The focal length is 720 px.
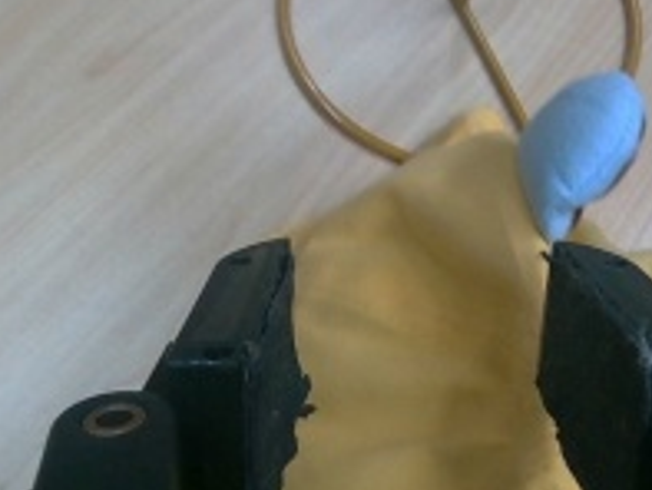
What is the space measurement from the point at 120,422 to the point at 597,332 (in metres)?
0.056

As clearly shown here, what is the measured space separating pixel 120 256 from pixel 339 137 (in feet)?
0.323

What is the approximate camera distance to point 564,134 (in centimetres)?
14.5

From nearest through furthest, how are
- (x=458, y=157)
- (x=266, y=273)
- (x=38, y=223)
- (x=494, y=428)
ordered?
(x=266, y=273)
(x=494, y=428)
(x=458, y=157)
(x=38, y=223)

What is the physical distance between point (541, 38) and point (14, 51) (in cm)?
22.4

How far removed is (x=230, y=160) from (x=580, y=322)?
8.59 inches

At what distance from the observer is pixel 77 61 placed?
0.306m

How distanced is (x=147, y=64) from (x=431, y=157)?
0.158m

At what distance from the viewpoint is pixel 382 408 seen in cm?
17.5

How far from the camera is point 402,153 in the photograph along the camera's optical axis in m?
0.290

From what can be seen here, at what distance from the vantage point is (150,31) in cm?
31.2

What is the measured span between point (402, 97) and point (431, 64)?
2.1 cm

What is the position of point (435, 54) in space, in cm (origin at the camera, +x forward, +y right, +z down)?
(31.1, 4.7, -8.1)

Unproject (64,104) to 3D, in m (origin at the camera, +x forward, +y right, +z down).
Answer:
(0.300, -0.106, -0.057)

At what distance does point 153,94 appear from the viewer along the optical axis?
11.89 inches

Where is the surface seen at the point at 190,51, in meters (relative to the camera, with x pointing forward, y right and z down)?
(0.309, -0.057, -0.081)

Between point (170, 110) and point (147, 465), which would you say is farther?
point (170, 110)

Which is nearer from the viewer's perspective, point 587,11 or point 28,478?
point 28,478

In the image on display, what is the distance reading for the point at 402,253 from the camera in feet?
0.654

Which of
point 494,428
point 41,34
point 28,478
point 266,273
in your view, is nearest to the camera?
point 266,273

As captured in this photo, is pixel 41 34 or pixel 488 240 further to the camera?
pixel 41 34

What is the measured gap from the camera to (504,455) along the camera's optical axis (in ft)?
0.481

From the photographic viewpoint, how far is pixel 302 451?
0.592 ft
